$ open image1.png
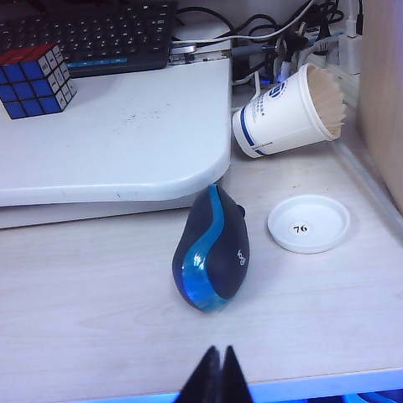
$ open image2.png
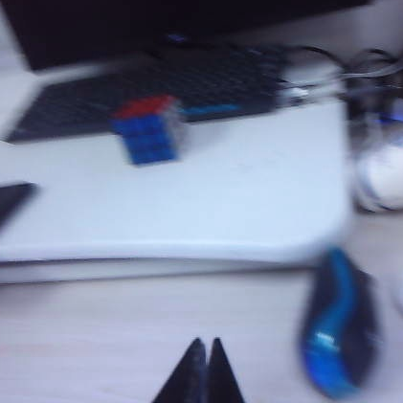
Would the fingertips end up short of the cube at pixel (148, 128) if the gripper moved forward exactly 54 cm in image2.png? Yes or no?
no
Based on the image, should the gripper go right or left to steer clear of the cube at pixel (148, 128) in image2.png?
right
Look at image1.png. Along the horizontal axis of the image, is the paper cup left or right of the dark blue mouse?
right
